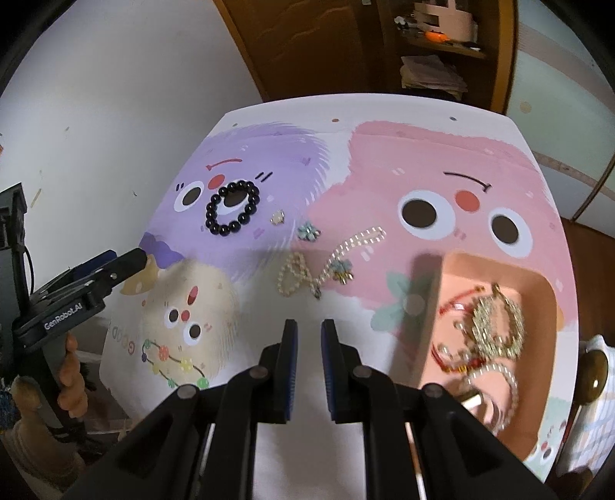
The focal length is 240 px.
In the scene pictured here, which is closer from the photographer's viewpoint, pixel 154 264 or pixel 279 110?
pixel 154 264

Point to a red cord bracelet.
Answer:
(457, 306)

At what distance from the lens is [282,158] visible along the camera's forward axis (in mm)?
333

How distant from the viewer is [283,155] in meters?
0.335

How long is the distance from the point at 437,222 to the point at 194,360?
0.314 m

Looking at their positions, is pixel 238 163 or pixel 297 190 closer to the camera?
pixel 297 190

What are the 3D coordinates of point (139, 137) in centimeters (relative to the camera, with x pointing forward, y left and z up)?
(63.5, 65.4, 49.6)

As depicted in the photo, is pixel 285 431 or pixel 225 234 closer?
pixel 285 431

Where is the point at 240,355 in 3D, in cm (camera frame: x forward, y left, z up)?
(22.1, 6.9, -9.2)

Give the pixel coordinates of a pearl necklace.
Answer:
(331, 258)

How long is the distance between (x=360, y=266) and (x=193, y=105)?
45.22 inches

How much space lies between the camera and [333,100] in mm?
384

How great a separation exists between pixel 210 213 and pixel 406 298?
0.270 metres

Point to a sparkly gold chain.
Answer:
(496, 327)

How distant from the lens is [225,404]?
62 millimetres

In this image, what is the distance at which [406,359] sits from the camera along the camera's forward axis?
7.16 inches

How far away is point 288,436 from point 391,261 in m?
0.197

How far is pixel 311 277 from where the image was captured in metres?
0.238

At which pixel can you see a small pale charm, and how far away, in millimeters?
[278,217], 280 millimeters

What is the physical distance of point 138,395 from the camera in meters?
0.226

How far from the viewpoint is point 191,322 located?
25.2 centimetres

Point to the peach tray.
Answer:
(546, 292)
